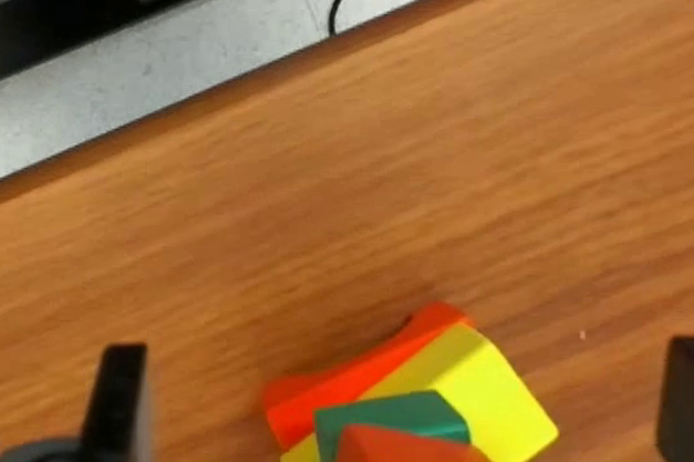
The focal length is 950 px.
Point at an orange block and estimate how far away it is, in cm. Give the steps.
Pixel: (413, 337)
Opposite edges: (268, 423), (446, 305)
Size in pixels = √((446 - 268)² + (423 - 305)²) = 214 px
Physical size ≈ 6.1 cm
Depth = focal length × physical size / size in pixels = 950 × 6.1 / 214 = 27.1 cm
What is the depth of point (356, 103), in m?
0.280
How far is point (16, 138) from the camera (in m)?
1.079
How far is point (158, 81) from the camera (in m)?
1.073
